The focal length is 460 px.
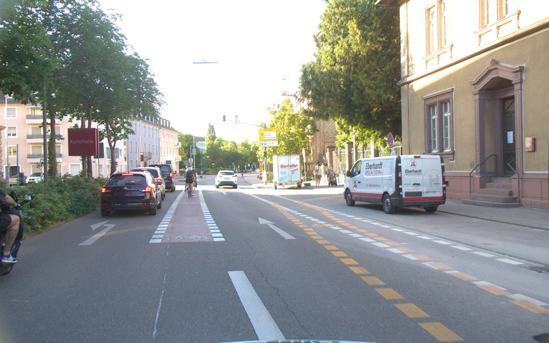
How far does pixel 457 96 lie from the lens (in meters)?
20.0

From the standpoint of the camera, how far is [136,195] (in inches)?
592

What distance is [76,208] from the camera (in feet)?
49.8

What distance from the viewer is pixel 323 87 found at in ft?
82.9

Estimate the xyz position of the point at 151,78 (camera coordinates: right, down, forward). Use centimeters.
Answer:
(-746, -503, 2709)

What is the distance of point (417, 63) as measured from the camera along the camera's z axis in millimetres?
23517

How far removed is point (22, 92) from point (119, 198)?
14.3 feet

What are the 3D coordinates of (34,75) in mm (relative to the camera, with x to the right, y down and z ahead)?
(-7663, -2785, 14469)

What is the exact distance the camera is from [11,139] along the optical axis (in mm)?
66802

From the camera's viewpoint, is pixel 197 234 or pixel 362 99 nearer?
pixel 197 234

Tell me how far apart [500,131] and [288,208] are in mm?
8890

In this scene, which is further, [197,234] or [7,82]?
[7,82]

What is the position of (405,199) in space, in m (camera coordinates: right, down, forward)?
(4.18, 0.97, 15.34)

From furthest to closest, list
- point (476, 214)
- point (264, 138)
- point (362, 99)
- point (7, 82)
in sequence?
1. point (264, 138)
2. point (362, 99)
3. point (476, 214)
4. point (7, 82)

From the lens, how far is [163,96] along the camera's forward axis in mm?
31526

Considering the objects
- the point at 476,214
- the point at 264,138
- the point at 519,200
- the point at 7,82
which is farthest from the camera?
the point at 264,138

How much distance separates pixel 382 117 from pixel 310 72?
17.1ft

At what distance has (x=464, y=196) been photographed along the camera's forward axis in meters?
19.2

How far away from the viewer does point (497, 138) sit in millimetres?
18393

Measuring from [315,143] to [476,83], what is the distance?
1133 inches

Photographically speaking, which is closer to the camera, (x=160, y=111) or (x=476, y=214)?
(x=476, y=214)

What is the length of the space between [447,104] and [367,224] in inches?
403

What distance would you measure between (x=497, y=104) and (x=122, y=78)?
15.5m
